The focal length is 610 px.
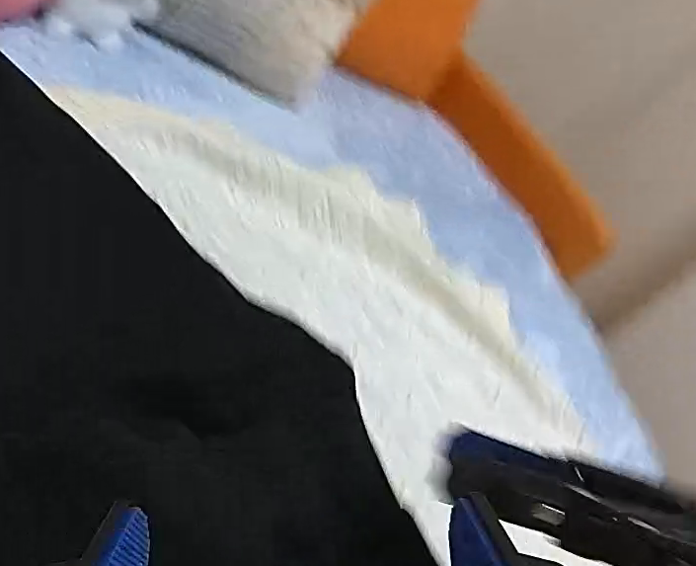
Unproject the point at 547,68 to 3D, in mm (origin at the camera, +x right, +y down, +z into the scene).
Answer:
(697, -755, 1978)

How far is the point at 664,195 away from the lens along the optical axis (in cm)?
221.6

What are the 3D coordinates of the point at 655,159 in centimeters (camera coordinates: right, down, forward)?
(124.8, -52.8, 225.2)

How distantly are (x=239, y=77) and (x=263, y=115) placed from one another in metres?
0.059

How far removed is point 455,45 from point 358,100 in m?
0.278

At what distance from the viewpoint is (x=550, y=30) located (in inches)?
71.25

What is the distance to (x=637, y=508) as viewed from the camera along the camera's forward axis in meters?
0.174

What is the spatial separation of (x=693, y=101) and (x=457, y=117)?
1.668m

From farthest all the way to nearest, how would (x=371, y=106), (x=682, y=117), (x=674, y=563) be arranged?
(x=682, y=117)
(x=371, y=106)
(x=674, y=563)

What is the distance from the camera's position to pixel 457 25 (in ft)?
3.392

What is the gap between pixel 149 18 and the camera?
58.2 cm

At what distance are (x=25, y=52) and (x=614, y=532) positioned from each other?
513 millimetres

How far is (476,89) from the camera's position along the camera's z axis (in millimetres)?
1066

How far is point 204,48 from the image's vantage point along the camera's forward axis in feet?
2.062

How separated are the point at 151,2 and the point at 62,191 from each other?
0.333 metres

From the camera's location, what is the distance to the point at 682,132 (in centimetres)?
217.7

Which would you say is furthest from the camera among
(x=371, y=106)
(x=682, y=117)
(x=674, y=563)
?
(x=682, y=117)

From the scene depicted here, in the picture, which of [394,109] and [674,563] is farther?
[394,109]

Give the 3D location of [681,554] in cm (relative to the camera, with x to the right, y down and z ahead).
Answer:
(10.4, 7.8, 15.4)

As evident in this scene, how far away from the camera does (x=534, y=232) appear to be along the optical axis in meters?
0.909

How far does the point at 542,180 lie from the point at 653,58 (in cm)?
160.1
